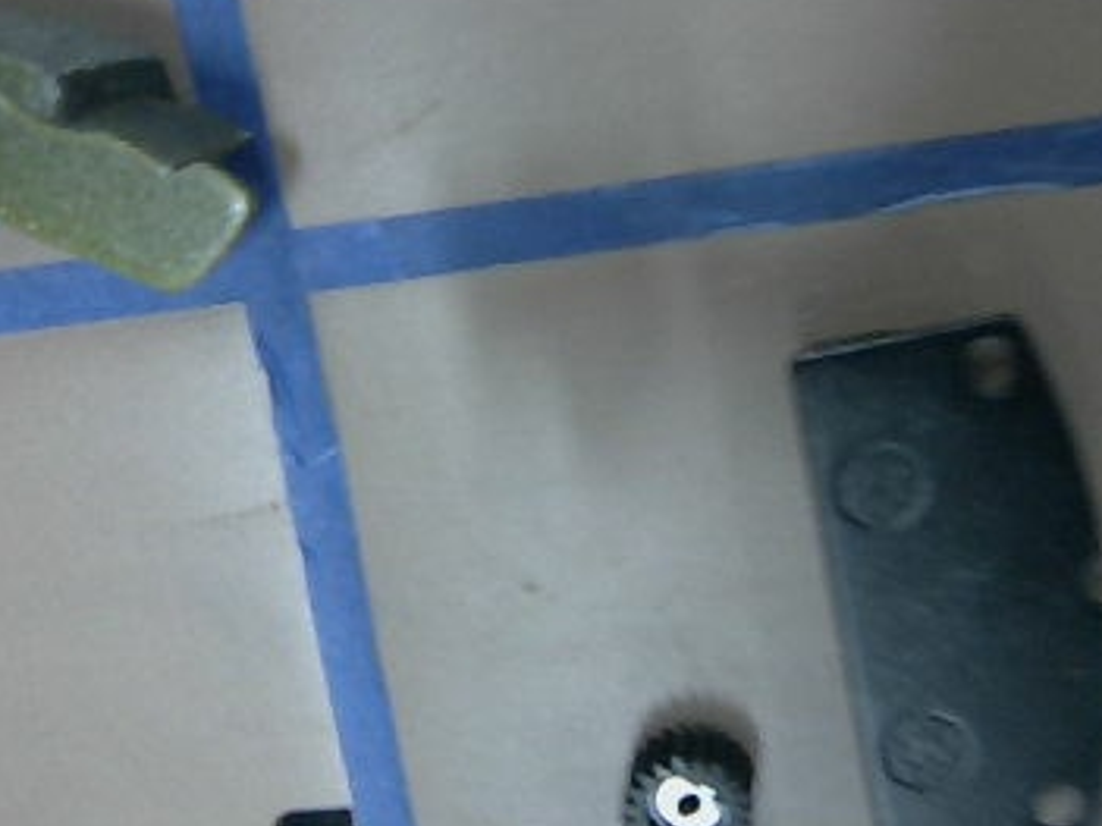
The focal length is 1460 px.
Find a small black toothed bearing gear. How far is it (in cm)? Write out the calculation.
Location: (689, 799)
Edge pixels: (626, 800), (751, 800)
Apparent size = 751 - 626 = 125 px
True size ≈ 2.1 cm
Depth = focal length × true size / apparent size = 1460 × 2.1 / 125 = 24.5 cm
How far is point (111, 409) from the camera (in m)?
0.23
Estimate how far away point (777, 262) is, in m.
0.22
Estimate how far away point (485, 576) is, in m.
0.23
